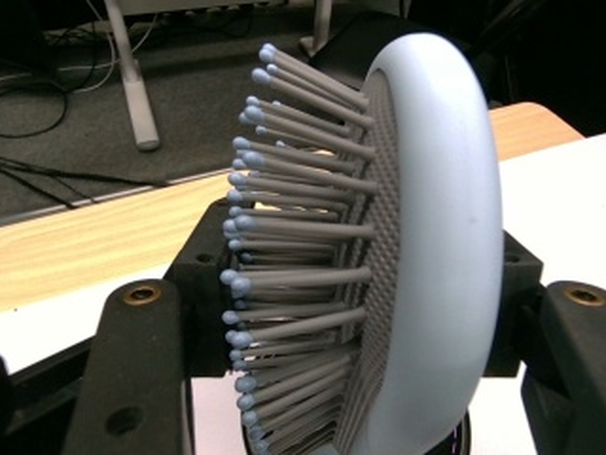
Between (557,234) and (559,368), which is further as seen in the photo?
(557,234)

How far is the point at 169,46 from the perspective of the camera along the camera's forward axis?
5.428 feet

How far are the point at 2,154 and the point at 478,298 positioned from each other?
147.9cm

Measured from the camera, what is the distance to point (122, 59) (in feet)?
4.525

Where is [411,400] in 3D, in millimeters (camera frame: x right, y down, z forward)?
(18, 28, 66)

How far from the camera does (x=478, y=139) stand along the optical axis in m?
0.063

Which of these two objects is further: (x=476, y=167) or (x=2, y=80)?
(x=2, y=80)

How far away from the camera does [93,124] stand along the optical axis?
52.28 inches

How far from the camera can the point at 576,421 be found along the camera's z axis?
5.8 centimetres

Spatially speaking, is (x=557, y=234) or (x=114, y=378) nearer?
(x=114, y=378)

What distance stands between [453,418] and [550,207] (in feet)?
1.203

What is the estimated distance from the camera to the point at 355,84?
33.59 inches

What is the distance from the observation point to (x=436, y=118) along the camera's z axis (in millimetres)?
64

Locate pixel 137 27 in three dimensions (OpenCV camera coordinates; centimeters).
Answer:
(-65.4, -79.1, 163.5)

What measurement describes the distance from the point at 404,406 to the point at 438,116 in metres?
0.048

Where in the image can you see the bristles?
(292, 237)

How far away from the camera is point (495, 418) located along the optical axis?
0.827ft

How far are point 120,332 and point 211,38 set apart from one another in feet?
6.119
